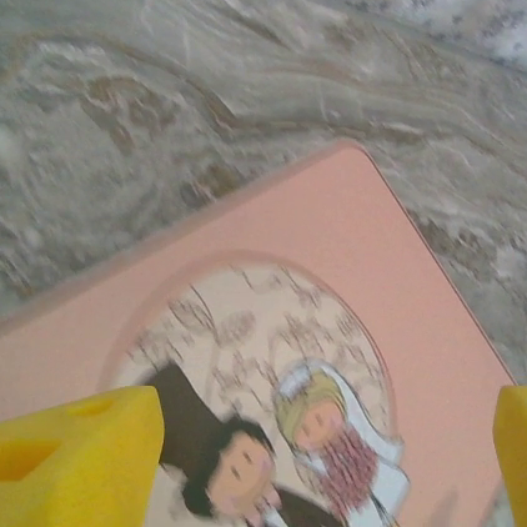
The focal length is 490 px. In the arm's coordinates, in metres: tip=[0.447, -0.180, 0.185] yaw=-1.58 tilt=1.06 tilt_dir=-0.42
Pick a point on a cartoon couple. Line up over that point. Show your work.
Cartoon couple: at (224, 456)
Spot straight below the gripper: (179, 440)
Gap right in the picture ~ 0.016 m
Gap up in the picture ~ -0.005 m
Picture right, in the arm's axes = (cos(yaw), sin(yaw)) = (cos(-1.58), sin(-1.58)) = (-0.009, -1.000)
Picture up, in the arm's axes = (-sin(yaw), cos(yaw)) = (1.000, -0.009)
Move = gap right * picture right + gap up * picture up = 0.016 * (-0.009, -1.000) + (-0.005) * (1.000, -0.009) = (-0.005, -0.016) m
Goal = tip + move = (0.447, -0.180) + (-0.005, -0.016) = (0.442, -0.196) m
Distance to move = sqrt((-0.005)**2 + (-0.016)**2) = 0.017 m
Lined up already (within 0.02 m)? 0.017 < 0.02, so yes
